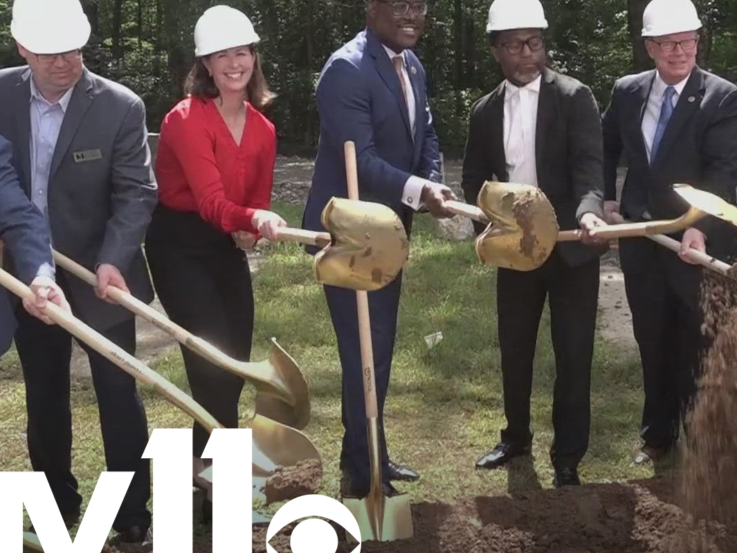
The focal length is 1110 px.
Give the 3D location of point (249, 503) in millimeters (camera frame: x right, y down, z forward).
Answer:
(-374, 718, 3586)

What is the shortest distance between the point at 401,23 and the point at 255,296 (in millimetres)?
4175

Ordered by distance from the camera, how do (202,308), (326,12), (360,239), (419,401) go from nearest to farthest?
(360,239), (202,308), (419,401), (326,12)

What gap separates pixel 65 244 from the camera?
13.1 ft

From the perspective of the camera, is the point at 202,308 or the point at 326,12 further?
the point at 326,12

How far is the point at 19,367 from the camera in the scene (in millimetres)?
6672

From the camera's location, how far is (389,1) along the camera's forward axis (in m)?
4.07

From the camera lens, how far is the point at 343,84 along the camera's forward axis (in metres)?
4.08

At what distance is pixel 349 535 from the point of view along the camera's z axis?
390cm

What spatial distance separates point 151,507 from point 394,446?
1240mm

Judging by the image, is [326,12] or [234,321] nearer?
[234,321]

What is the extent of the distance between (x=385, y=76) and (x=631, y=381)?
2689mm

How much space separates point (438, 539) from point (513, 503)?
0.39m

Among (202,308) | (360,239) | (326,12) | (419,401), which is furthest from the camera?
(326,12)

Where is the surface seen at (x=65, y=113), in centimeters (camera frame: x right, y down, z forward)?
(-102, -55, 387)

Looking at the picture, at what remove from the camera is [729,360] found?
4271 mm

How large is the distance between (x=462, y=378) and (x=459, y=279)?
2.03m

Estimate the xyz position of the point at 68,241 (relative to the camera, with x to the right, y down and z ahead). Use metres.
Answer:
(-1.04, -0.12, 3.99)

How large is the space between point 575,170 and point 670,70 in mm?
574

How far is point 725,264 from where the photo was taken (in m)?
4.32

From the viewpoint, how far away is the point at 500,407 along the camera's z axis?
18.7 ft

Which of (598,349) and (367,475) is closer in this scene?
(367,475)

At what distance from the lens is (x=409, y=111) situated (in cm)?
427
